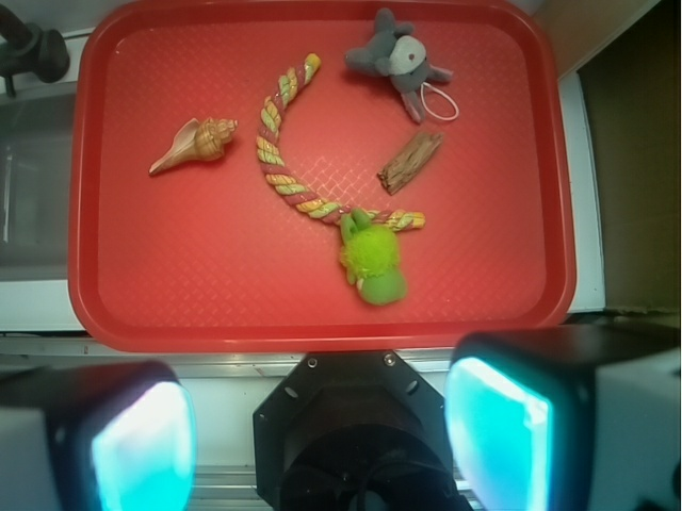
Any idea how far the point at (607, 77) is from the point at (268, 345)? Report lengths in cm. Roughly is fine. Format: JSON
Answer:
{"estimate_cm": 37}
Measure how far the point at (101, 55) and the point at (220, 37) are from each other. Report lengths in cm. Roughly is fine. Format: JSON
Answer:
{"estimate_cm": 10}
Give the depth of the point at (246, 158) relative to the camera. Report lengths in cm. Roughly is fine. Format: JSON
Answer:
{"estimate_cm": 28}
